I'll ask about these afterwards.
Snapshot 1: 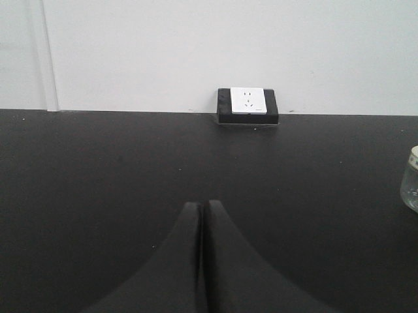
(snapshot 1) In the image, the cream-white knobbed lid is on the right.
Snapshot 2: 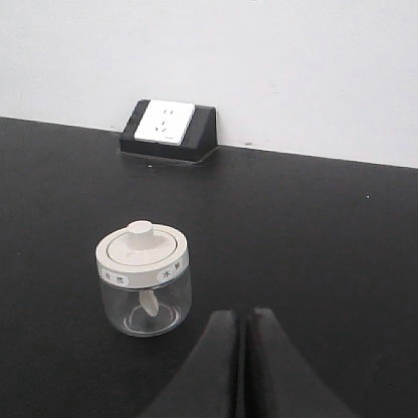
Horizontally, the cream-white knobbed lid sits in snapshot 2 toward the left.
